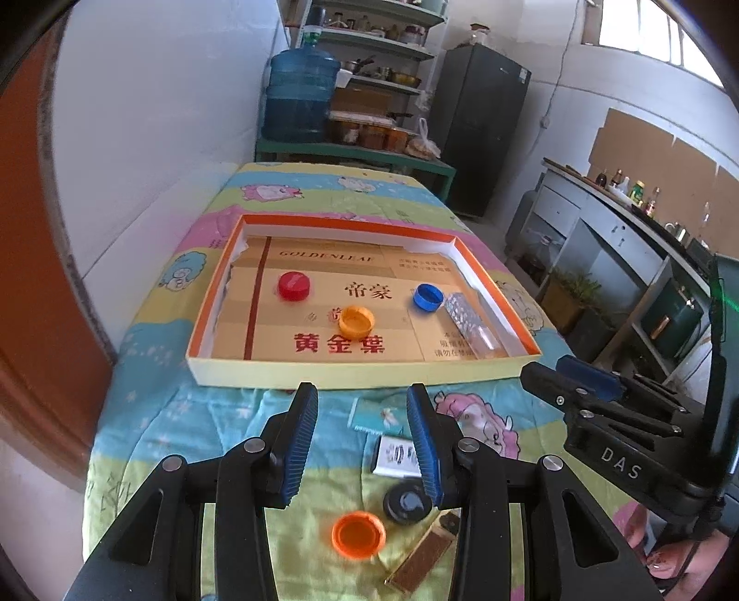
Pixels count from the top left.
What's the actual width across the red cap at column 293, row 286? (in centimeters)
2.9 centimeters.

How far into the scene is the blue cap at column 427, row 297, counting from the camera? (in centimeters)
30.3 centimeters.

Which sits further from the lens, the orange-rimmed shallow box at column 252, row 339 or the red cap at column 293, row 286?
The red cap.

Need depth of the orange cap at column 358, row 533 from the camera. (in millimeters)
132 millimeters.

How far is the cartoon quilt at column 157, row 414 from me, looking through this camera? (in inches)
6.1 inches.

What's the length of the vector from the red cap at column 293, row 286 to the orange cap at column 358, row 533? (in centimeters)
20.8 centimeters.

